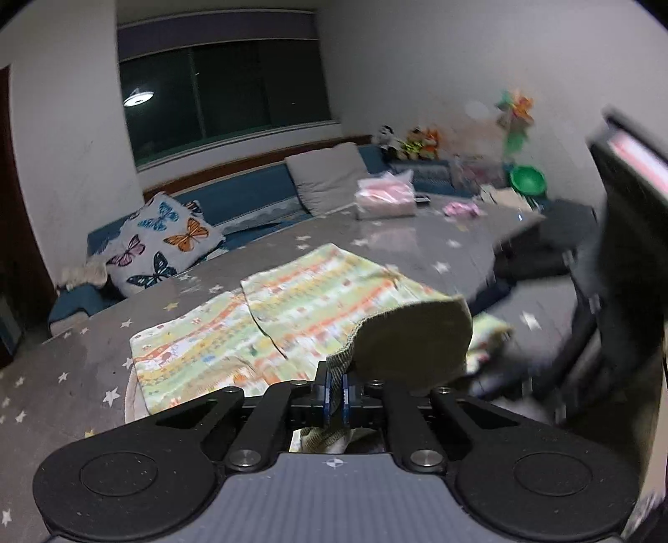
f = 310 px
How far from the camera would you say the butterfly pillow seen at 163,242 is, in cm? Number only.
135.8

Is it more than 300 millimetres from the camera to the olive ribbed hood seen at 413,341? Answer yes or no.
No.

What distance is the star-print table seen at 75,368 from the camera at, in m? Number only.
0.317

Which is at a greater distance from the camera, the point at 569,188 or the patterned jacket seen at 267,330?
point at 569,188

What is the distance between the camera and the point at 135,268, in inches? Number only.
49.0

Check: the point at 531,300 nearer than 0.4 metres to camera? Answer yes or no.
Yes.

